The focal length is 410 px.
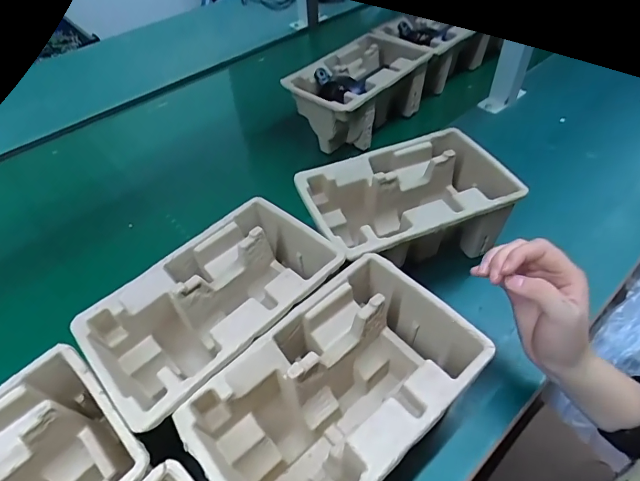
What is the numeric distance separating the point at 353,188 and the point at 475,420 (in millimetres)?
278

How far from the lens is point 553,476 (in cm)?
50.7

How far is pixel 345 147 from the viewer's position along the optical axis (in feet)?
2.321

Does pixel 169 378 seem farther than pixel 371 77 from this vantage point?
No

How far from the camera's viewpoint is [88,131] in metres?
0.706

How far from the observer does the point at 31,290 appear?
1.920 feet

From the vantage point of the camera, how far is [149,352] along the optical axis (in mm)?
402

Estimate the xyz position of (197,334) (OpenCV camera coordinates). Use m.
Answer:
(-0.127, 0.097, 0.429)

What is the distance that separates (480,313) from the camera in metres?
0.474

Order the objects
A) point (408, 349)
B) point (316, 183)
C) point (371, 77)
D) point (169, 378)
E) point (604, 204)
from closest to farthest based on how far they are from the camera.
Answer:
point (169, 378) < point (408, 349) < point (316, 183) < point (371, 77) < point (604, 204)

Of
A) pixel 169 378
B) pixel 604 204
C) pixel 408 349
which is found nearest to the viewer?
pixel 169 378

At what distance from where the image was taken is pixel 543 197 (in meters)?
0.949

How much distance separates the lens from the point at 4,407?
330 millimetres

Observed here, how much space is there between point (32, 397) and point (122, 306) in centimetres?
9.7

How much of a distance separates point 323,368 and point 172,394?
0.400ft

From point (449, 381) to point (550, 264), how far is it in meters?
0.141

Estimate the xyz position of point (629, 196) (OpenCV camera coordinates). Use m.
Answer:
(0.796, -0.114, 1.063)

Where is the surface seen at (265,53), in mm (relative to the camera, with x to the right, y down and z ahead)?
(-124, -425, 941)

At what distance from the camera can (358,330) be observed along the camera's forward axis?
0.368 metres

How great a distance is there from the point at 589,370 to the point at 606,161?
30.79 inches

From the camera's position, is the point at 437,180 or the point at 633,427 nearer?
the point at 633,427

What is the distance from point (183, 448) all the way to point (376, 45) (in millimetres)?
646

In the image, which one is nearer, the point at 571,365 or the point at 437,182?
the point at 571,365
